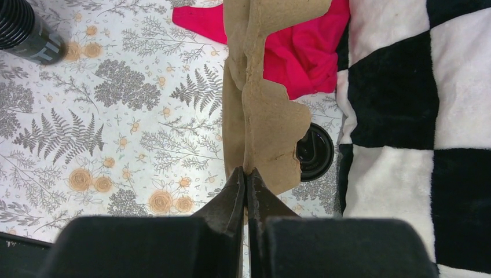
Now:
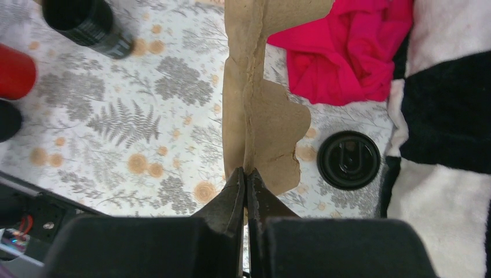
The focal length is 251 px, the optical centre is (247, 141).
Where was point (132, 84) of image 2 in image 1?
[68, 92]
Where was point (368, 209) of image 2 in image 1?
[328, 198]
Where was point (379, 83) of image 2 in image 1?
[325, 74]
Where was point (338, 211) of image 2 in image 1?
[300, 204]
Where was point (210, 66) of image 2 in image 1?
[155, 67]
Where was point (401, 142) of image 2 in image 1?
[351, 129]
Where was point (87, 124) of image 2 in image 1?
[13, 141]
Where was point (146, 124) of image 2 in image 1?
[87, 134]
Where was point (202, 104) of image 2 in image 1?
[150, 108]
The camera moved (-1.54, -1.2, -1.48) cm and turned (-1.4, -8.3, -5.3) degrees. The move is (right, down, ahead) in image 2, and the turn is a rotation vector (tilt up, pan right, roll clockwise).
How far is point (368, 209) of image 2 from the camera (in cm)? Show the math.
In image 1: (328, 198)
Lens distortion: small
Corrected for the turn = (328, 198) rotated by (1.4, 8.3, 5.3) degrees = (364, 204)
Parallax in y = 204 − 209 = -5 px, too small to triangulate
Estimated depth ≈ 44.8 cm
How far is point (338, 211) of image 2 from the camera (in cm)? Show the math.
In image 1: (300, 204)
Lens distortion: small
Corrected for the turn = (300, 204) rotated by (1.4, 8.3, 5.3) degrees = (333, 206)
Parallax in x = 333 − 338 = -5 px, too small to triangulate
Estimated depth ≈ 45.2 cm
